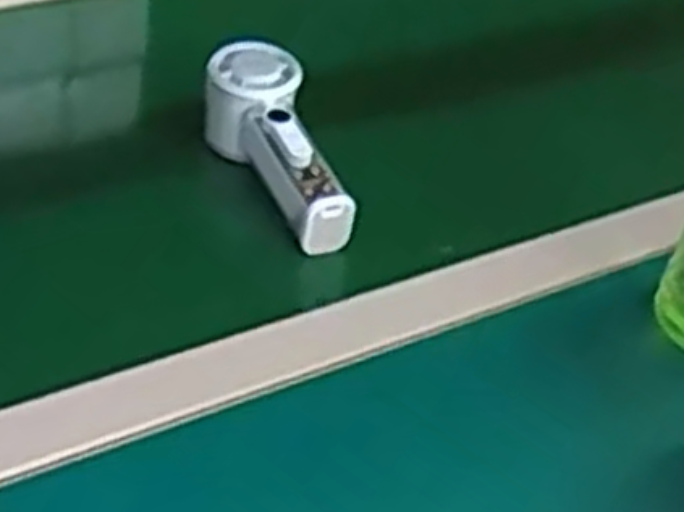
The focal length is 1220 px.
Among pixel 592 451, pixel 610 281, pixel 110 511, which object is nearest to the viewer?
pixel 110 511

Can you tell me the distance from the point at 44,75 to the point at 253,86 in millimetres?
399

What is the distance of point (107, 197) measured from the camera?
2.694 ft

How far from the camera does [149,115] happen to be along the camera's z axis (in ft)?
3.700

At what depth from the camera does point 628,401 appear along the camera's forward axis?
0.640m

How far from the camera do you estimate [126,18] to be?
42.24 inches

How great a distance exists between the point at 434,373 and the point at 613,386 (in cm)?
9.6

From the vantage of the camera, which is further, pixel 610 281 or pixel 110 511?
pixel 610 281

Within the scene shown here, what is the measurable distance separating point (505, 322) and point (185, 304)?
0.244 m

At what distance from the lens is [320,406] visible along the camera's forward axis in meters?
0.610

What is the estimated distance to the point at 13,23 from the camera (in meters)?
1.022

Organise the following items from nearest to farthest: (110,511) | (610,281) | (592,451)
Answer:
1. (110,511)
2. (592,451)
3. (610,281)

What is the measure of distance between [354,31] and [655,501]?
66.8cm

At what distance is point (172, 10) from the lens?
108.3 centimetres

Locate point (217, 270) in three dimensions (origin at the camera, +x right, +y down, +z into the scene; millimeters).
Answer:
(-83, 10, 815)

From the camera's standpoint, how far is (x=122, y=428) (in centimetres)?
58.4

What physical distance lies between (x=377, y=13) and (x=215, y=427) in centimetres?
65.3

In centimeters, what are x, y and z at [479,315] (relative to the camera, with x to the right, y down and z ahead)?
(7.5, 3.3, 67.3)

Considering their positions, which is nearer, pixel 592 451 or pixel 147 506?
pixel 147 506

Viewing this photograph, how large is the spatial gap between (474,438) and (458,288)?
0.325 feet

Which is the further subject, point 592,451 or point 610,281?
point 610,281

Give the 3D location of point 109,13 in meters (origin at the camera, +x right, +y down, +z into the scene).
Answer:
(-0.203, -0.211, 1.060)

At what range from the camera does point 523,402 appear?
0.636m
